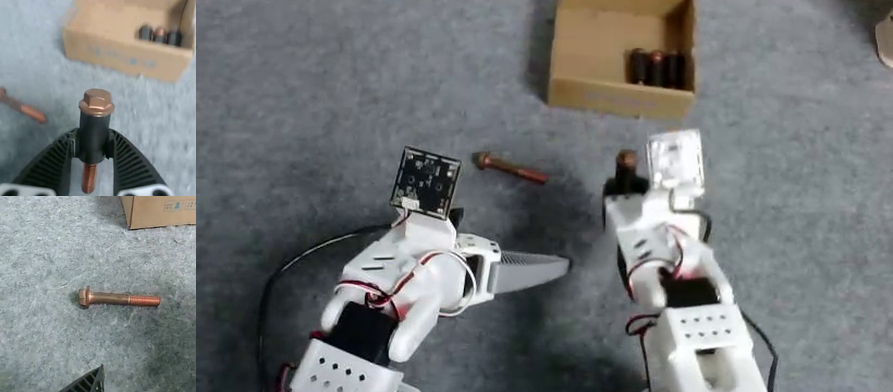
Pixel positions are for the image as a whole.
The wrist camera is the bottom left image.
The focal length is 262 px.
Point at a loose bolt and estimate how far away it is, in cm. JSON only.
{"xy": [119, 299], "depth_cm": 24.1}
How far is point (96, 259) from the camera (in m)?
0.27
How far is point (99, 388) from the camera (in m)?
0.12
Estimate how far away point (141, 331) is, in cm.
23.6
